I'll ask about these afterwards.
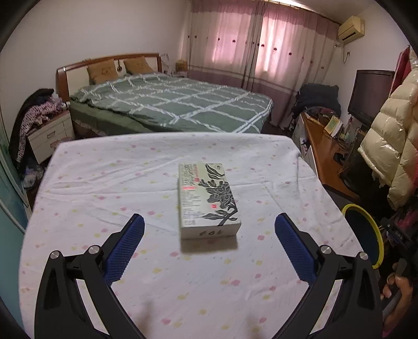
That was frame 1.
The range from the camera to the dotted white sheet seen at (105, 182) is 236 millimeters.
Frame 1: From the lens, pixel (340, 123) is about 1177 millimeters away.
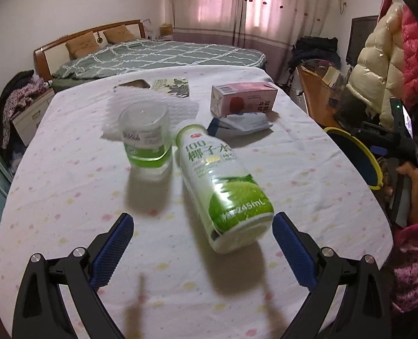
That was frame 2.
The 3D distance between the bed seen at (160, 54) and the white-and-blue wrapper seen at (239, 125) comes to 1696 millimeters.
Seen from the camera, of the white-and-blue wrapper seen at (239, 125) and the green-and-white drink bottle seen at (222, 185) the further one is the white-and-blue wrapper.
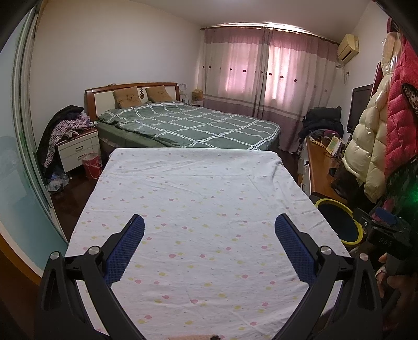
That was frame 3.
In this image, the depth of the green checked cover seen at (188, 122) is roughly 1765 millimeters.
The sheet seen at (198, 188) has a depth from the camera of 415 millimeters.
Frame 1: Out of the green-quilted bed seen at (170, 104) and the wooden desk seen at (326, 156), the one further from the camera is the green-quilted bed.
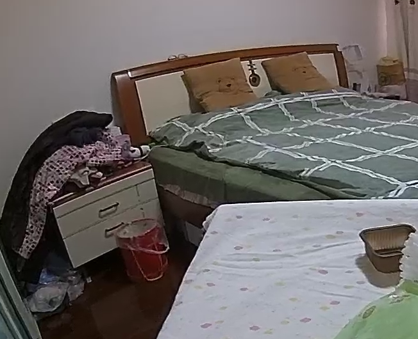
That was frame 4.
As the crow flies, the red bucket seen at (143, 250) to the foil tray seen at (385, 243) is 1607 millimeters.
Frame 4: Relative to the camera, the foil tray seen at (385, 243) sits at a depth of 419 millimeters.
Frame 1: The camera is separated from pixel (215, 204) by 202 millimeters.
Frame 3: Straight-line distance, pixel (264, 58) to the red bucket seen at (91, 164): 3415 millimeters.
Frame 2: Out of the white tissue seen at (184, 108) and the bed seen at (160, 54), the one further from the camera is the bed.
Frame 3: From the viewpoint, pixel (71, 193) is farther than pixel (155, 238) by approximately 1037 millimeters.
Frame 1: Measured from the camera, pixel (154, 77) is 2044 millimeters away.
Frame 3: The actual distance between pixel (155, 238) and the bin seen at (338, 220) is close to 666 millimeters.
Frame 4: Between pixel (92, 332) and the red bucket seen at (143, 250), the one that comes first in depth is pixel (92, 332).
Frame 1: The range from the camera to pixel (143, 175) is 266 millimeters.
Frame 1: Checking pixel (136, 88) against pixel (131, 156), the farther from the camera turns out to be pixel (136, 88).
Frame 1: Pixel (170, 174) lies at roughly 278 millimeters from the camera.
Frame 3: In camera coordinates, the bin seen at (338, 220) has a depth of 473 millimeters.
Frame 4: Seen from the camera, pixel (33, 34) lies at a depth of 2108 millimeters.
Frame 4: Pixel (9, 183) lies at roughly 2150 millimeters from the camera.
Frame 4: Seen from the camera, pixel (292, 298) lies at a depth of 391 millimeters.
